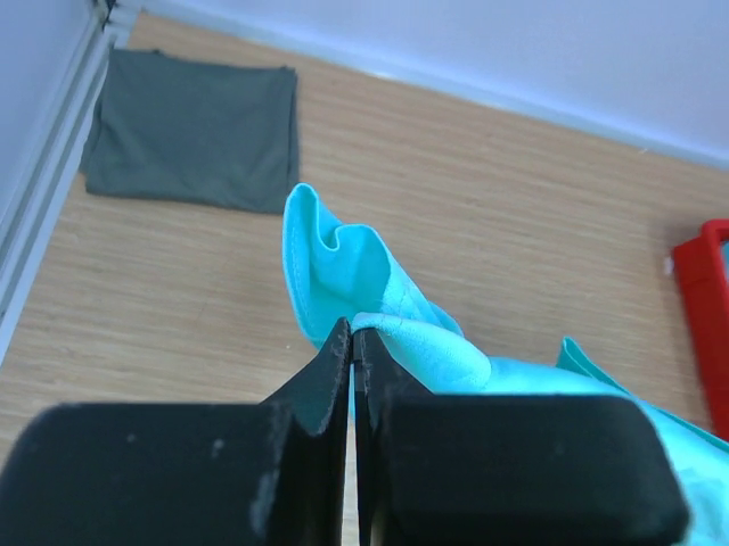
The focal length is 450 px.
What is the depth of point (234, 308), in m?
0.509
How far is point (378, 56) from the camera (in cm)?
64.0
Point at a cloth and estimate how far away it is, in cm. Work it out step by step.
Location: (188, 131)
Endpoints: (93, 119), (297, 141)
Span in pixels = √((297 − 93)² + (141 − 119)²) = 205 px
Real span ≈ 23.9 cm
Distance = focal length × real span / span in pixels = 450 × 23.9 / 205 = 52.5 cm
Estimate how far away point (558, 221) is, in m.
0.629
